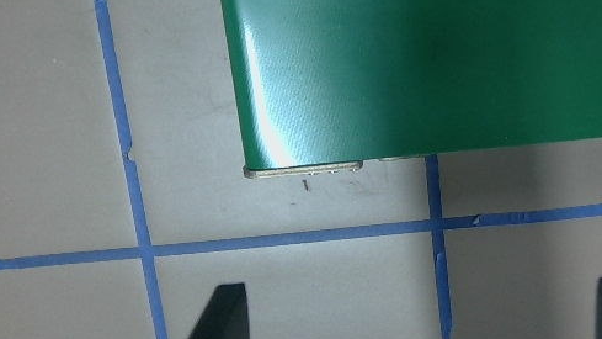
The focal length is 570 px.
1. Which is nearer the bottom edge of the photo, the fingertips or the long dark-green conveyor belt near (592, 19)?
The fingertips.
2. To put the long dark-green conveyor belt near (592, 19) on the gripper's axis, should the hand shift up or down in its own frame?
Up.
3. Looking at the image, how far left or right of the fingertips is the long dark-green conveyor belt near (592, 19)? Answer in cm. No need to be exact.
Right 13 centimetres.
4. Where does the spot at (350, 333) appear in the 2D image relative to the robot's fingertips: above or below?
Below.
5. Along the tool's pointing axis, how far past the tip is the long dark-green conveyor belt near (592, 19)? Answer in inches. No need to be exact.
8 inches.
